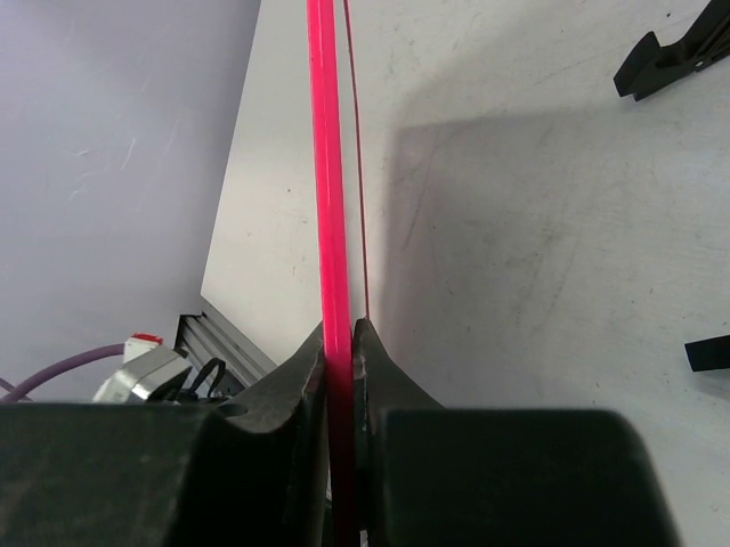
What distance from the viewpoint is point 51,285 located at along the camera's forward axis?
0.694 m

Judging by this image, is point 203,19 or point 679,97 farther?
point 203,19

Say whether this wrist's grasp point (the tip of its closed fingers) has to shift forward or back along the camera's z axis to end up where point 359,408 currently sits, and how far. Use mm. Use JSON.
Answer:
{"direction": "back", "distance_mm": 52}

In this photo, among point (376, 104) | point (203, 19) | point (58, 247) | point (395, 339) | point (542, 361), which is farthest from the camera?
point (203, 19)

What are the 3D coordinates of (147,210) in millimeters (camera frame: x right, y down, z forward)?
(-367, -118, 749)

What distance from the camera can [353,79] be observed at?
1.585 feet

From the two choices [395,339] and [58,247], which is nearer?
[395,339]

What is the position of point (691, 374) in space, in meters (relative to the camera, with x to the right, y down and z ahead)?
(0.157, 0.045, 0.212)

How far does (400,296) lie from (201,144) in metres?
0.565

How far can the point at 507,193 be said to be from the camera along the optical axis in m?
0.309

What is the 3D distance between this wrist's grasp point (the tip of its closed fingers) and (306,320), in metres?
0.354

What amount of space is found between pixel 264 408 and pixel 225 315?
643 millimetres

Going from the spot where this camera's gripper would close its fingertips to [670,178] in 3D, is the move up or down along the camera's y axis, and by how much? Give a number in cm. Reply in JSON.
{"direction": "up", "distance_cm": 7.0}

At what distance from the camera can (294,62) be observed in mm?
602

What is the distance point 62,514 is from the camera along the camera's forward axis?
30 mm

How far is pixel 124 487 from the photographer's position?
0.031 metres

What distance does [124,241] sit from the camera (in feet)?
2.431

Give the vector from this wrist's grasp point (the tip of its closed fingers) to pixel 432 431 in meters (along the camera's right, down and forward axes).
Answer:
(0.012, -0.005, -0.115)

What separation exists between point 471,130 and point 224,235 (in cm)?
50.5

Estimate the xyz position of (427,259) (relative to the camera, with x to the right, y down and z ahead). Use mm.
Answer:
(50, -17, 362)

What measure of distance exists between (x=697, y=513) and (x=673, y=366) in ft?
0.217

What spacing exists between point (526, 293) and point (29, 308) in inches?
29.13

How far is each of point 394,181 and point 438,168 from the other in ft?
0.179

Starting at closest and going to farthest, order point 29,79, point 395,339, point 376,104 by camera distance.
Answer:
point 395,339, point 376,104, point 29,79

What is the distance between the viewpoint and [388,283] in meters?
0.396

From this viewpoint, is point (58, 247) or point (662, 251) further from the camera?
point (58, 247)

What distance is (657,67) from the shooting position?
0.718ft
